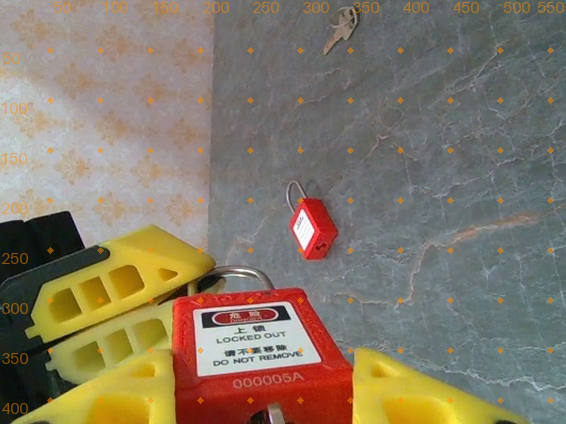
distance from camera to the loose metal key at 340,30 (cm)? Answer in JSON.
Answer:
{"value_cm": 36.9}
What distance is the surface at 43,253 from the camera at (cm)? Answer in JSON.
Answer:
{"value_cm": 18.4}
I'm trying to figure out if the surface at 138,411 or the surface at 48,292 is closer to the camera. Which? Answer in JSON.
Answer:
{"value": "surface at 138,411"}
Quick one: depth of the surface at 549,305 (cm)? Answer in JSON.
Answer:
{"value_cm": 20.9}
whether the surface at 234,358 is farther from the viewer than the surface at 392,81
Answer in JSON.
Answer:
{"value": false}
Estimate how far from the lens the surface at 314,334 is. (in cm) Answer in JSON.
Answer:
{"value_cm": 9.5}
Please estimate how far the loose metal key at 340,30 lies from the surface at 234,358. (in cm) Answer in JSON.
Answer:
{"value_cm": 34.6}
